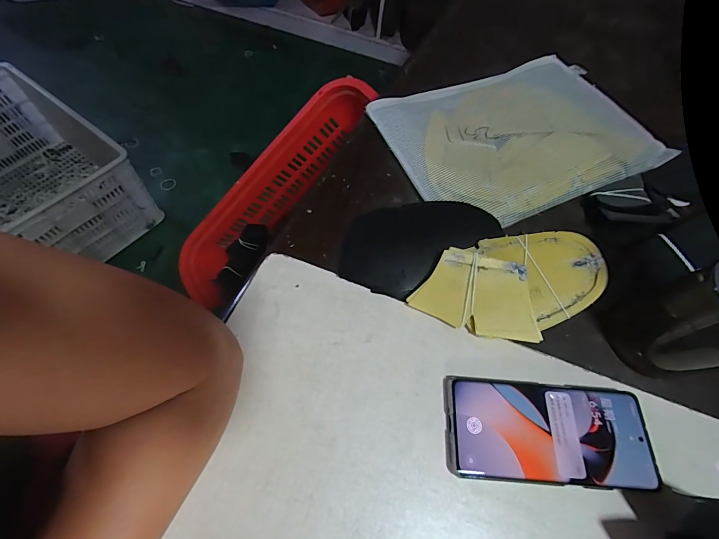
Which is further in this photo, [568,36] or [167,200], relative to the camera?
[167,200]

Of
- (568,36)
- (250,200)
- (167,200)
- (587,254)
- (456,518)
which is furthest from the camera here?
(167,200)

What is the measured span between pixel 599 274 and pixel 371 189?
0.813ft

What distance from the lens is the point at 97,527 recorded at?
192 millimetres

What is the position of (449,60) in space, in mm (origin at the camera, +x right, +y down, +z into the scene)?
(146, -338, 559)

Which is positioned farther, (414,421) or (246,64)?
(246,64)

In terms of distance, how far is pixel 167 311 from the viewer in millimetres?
209

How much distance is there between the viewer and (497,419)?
0.287 meters

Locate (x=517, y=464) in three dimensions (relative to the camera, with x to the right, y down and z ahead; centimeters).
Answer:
(12.5, 15.3, 27.2)

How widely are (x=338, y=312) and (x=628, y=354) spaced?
0.285 meters

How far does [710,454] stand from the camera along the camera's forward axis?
294 millimetres

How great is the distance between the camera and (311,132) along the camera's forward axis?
0.725m

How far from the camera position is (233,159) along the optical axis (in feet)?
4.377

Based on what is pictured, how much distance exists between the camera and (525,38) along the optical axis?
577 millimetres

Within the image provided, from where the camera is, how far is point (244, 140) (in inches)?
57.85

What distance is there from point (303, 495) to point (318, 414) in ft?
0.191

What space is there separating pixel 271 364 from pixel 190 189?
3.911 feet

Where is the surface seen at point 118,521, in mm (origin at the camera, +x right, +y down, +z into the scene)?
(-138, 144, 198)

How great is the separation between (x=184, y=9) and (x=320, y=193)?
6.342ft

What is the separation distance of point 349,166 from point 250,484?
13.37 inches

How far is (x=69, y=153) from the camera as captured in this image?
1242 millimetres

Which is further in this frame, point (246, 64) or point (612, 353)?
point (246, 64)

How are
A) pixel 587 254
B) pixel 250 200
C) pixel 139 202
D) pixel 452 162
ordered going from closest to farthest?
1. pixel 587 254
2. pixel 452 162
3. pixel 250 200
4. pixel 139 202
